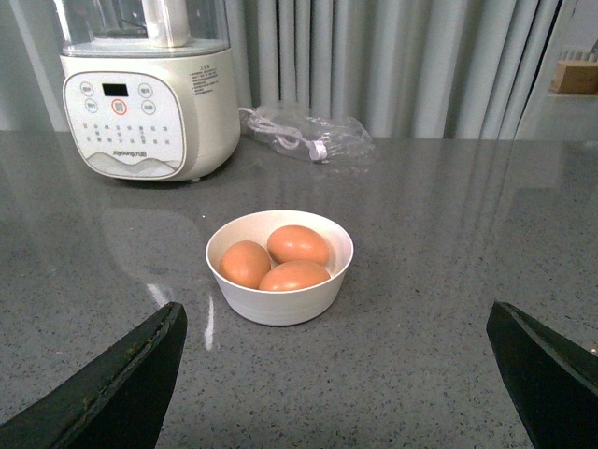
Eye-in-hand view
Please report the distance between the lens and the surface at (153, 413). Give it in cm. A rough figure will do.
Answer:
The depth is 8cm.
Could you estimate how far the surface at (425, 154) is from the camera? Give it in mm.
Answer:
Maybe 627mm.
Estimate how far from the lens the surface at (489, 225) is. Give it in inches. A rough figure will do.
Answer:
That's 17in.
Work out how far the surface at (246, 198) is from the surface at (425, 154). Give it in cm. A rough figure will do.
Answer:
Around 33cm.
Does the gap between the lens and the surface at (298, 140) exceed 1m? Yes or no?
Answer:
no
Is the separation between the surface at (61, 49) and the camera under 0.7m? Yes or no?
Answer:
yes
